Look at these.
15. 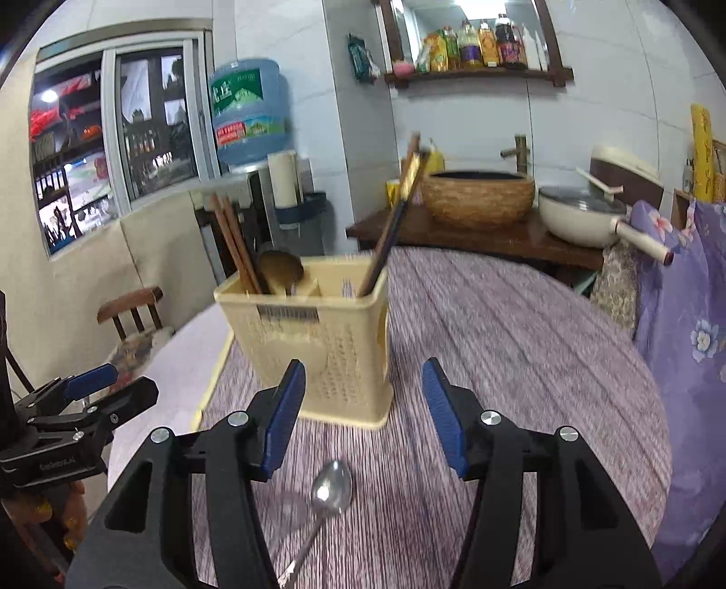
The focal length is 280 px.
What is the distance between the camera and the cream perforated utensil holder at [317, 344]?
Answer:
0.207 m
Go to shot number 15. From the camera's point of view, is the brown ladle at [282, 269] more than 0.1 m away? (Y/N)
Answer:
Y
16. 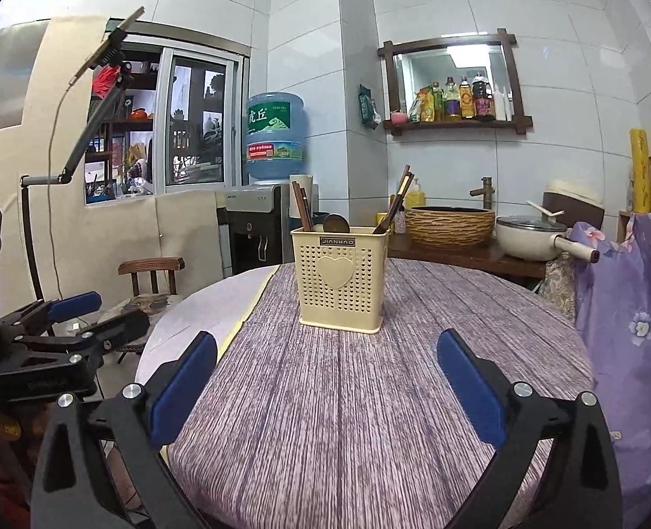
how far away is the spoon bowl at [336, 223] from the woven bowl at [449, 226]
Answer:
0.612 m
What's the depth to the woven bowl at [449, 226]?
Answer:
0.876 m
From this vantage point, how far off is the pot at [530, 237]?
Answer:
0.677 m
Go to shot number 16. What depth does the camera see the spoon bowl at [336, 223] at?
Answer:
0.428 m
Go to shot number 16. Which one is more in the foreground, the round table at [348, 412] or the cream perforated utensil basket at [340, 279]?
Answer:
the round table
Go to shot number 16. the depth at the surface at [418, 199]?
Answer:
1.269 m
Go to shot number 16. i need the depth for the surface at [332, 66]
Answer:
0.992 m
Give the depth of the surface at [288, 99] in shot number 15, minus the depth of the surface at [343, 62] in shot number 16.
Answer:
-0.151 m
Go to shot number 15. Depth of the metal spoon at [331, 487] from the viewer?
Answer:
0.187 m
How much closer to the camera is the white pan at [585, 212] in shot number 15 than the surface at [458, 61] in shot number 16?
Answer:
0.494 m
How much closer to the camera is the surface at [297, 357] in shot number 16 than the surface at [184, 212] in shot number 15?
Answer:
0.497 m
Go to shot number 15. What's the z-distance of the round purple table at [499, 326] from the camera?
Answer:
0.365 m
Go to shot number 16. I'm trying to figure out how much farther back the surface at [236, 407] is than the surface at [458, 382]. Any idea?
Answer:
0.166 m
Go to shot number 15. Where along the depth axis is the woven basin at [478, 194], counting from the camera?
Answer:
0.657 m
